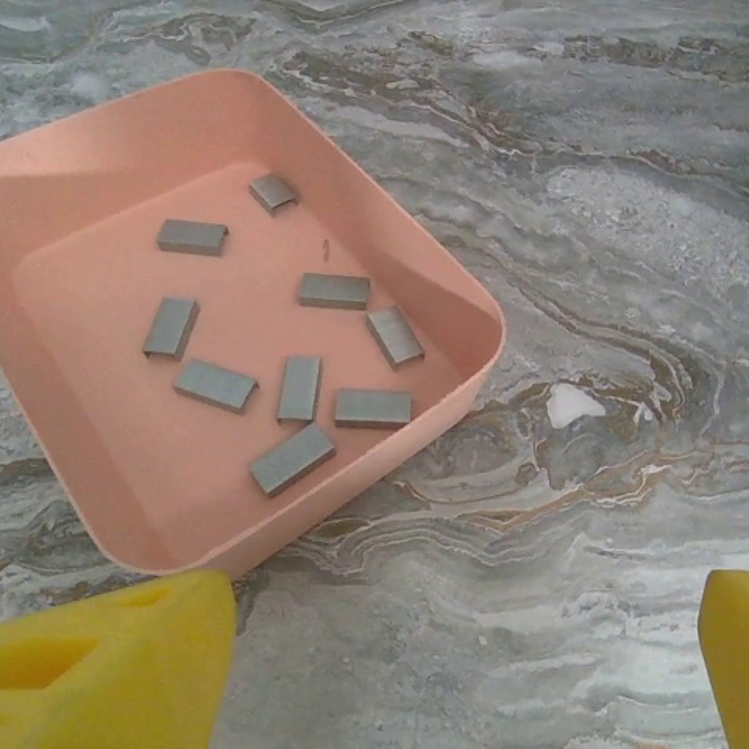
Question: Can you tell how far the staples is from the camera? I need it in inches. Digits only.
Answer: 8.6

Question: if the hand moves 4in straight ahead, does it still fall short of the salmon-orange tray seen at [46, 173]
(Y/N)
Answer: Y.

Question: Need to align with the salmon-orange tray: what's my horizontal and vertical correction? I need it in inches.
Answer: 6.4 left; 1.6 up

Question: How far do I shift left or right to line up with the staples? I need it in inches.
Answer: 2.3 left

